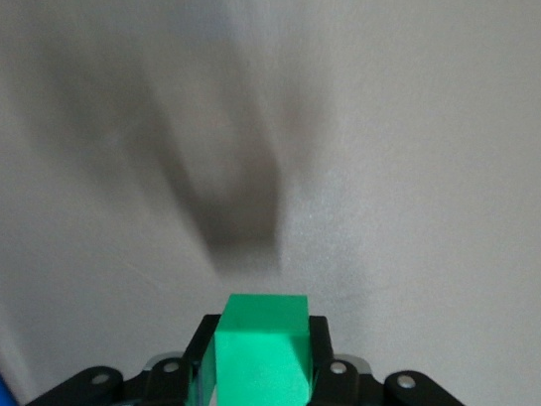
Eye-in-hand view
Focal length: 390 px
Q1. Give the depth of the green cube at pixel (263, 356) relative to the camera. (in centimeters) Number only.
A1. 13.3

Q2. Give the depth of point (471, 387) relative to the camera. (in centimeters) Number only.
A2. 24.9

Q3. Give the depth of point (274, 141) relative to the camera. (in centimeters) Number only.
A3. 17.5

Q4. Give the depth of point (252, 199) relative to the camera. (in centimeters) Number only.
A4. 18.6

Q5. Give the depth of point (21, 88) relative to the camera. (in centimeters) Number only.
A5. 16.2

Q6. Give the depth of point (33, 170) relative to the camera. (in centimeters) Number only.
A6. 17.6

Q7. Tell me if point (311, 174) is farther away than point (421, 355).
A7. no

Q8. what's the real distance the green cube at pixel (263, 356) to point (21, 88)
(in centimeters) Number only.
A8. 14.4

